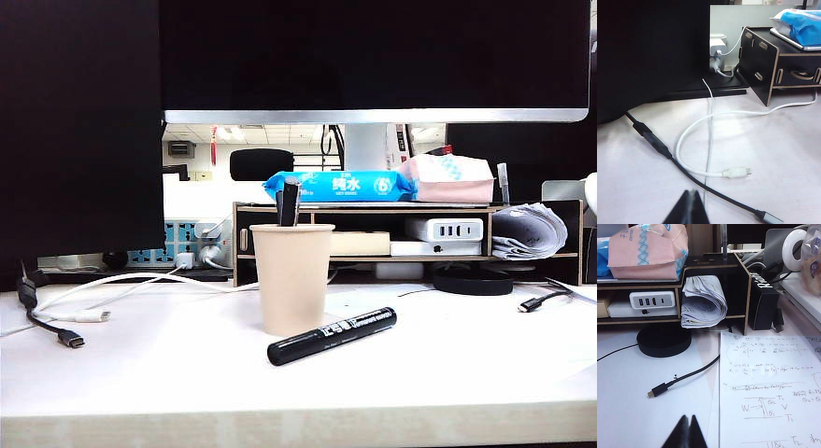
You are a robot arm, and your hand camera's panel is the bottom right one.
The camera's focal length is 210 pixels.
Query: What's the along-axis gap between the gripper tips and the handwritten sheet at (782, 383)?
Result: 0.167 meters from the fingertips.
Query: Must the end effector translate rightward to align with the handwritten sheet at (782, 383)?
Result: Yes
